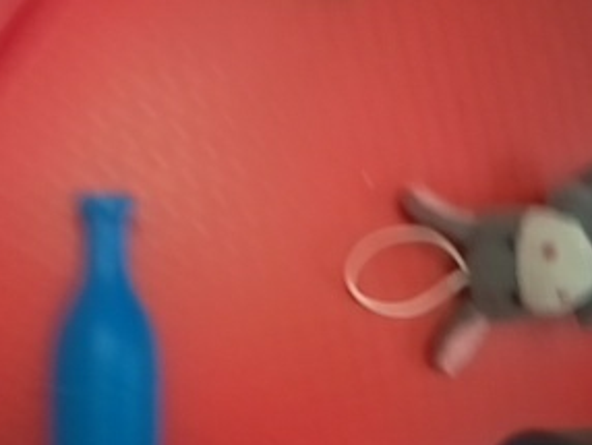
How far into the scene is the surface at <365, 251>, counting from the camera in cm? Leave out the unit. 23.6
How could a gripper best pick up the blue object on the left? Close the gripper gently around its narrow neck, from either side.
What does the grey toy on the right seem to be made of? It seems to be made of soft, plush fabric.
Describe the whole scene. A blue bottle-shaped object is at the lower left of a red surface, and a grey stuffed toy with a pale face and a ribbon loop lies at the right. The picture is blurry, and both objects are partly cut off by its edges. A bit of something dark shows in the bottom right corner.
